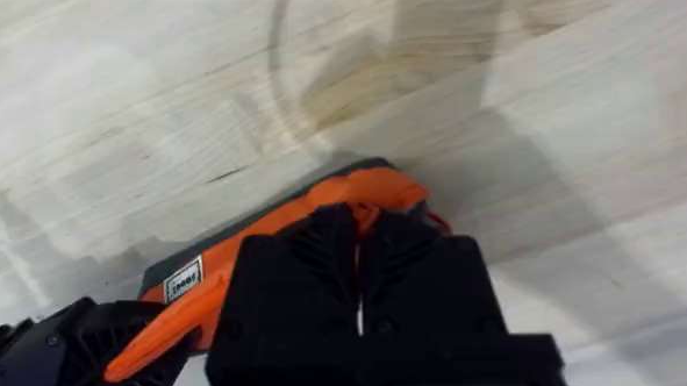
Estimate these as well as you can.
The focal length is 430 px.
Where along the depth axis is the point at [220, 45], counting from the camera? Tell me briefly.

Maybe 10.7 inches.

Which is more close to camera, the point at [36, 156] or the bag located at [363, 193]? Tell me briefly.

Pretty sure it's the bag located at [363, 193].

Is the point at [458, 74] farther from the camera than the point at [247, 211]? (yes/no)

no

Please report the distance between the lens and the point at [54, 35]. Tell me briefly.

Its depth is about 11.1 inches.

Give an estimate of the distance between the point at [262, 152] and the bag located at [363, 193]. Tell me briefly.

About 3.7 inches.

How far away does the point at [262, 152] sit from the point where this was shot? Tell me briefly.

Around 11.5 inches.

If you stretched a string from the point at [247, 211] straight to the point at [205, 38], how long would it be? Tell me briefly.

Around 4.7 inches, point to point.

